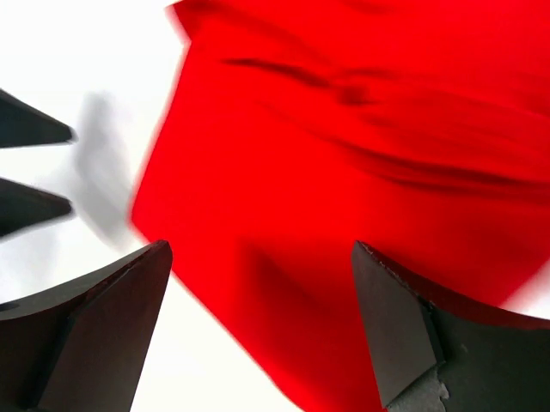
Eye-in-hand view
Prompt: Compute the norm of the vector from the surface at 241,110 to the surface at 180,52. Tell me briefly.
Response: 9.3 centimeters or so.

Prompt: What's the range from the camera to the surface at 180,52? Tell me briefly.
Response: Somewhere near 26.4 centimeters.

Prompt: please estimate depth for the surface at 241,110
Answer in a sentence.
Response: The camera is 21.6 centimeters from the surface at 241,110.

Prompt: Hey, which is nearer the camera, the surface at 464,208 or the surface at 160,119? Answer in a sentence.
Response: The surface at 464,208 is closer to the camera.

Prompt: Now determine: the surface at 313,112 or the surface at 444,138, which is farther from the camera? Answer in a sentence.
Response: The surface at 313,112 is the more distant one.

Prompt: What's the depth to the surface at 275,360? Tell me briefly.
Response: About 21.3 centimeters.

